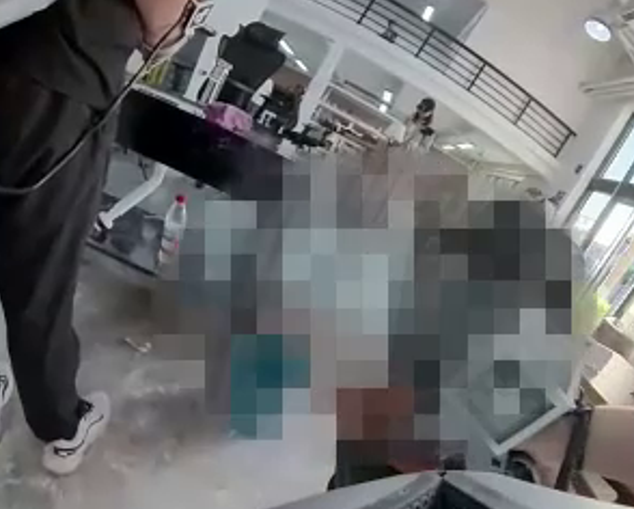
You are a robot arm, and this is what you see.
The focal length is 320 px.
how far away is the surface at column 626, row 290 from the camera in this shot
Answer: 324.2 cm.
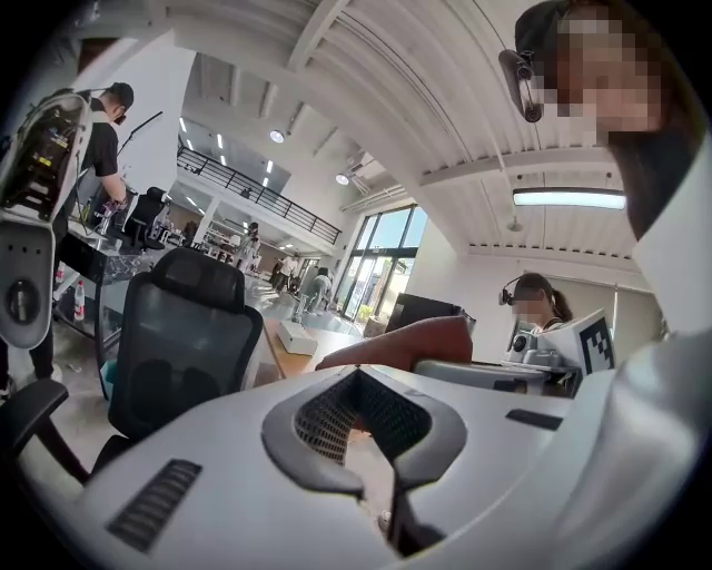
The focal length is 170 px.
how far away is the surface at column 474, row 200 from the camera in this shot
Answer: 201.8 cm.
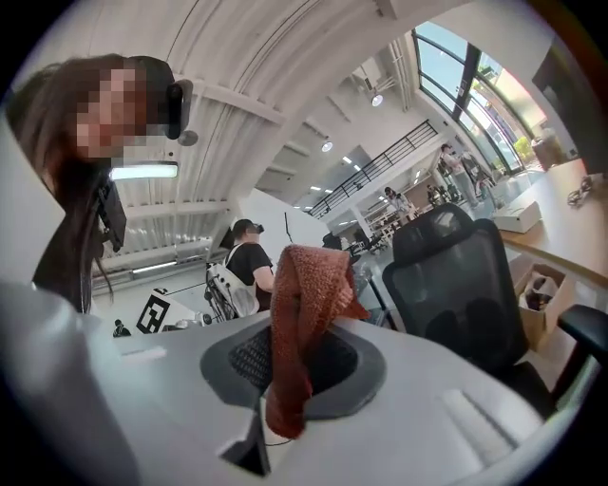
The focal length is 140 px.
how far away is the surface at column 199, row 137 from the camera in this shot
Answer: 132.7 cm.
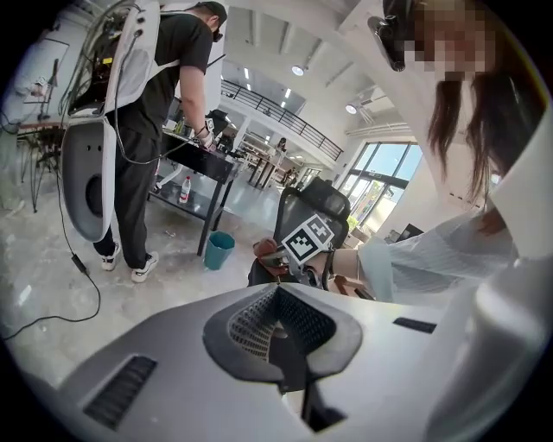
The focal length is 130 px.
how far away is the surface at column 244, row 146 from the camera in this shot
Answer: 541.3 cm.
